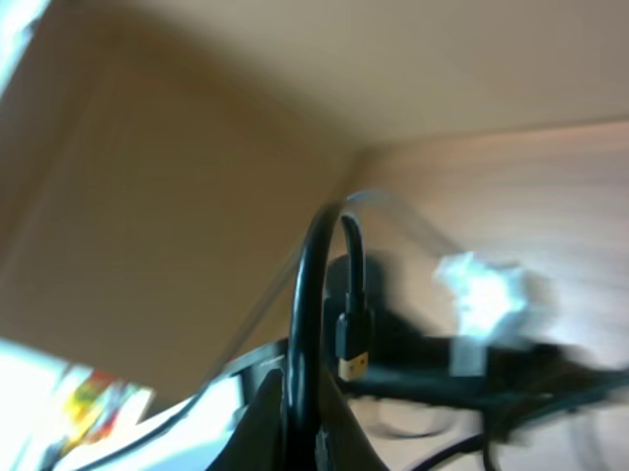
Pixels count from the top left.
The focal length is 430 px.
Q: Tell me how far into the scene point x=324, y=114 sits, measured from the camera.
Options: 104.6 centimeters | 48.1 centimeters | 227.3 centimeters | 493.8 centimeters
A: 104.6 centimeters
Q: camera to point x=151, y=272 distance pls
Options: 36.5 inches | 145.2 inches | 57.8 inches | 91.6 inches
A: 36.5 inches
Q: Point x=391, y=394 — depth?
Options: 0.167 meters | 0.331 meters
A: 0.331 meters
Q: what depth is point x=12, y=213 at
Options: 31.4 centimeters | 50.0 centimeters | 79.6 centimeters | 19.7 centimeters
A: 79.6 centimeters
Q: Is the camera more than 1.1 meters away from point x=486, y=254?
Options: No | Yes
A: No
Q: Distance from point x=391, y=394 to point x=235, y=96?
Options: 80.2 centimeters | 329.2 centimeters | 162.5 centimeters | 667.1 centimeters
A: 80.2 centimeters
